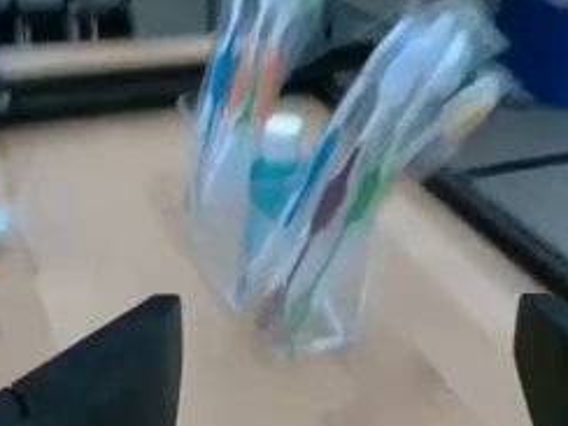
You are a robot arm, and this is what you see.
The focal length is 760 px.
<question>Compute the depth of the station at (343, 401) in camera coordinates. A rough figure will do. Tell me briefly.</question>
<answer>Measured from the camera, the station at (343, 401) is 39 cm away.</answer>
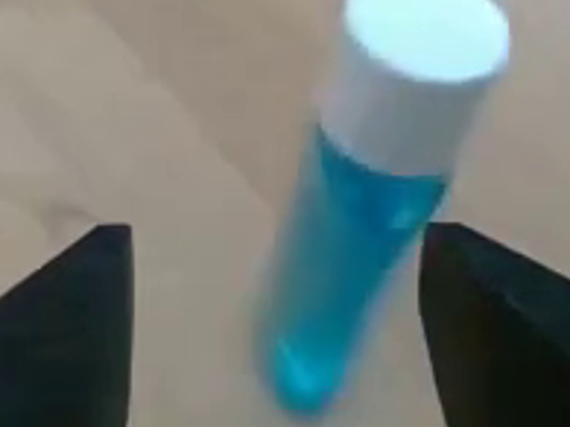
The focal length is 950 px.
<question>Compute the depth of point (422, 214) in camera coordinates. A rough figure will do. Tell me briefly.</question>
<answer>Measured from the camera, point (422, 214) is 14 cm away.</answer>
